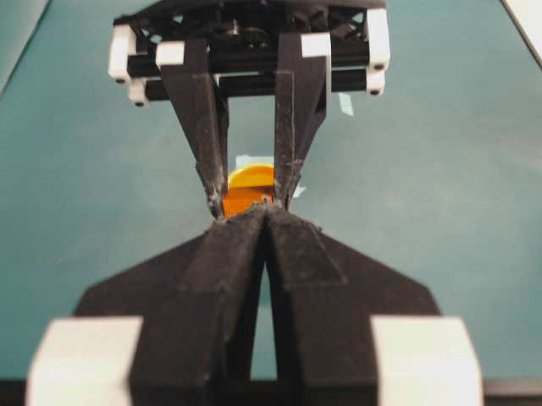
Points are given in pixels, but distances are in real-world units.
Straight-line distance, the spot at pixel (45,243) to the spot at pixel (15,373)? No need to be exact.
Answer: 11 centimeters
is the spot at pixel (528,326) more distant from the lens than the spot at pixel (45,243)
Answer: No
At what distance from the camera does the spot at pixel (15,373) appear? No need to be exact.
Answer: 32 centimeters
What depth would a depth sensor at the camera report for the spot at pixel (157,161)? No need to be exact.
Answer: 48 centimeters
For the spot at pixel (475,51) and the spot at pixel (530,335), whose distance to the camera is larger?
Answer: The spot at pixel (475,51)
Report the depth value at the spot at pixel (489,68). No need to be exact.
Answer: 57 centimeters
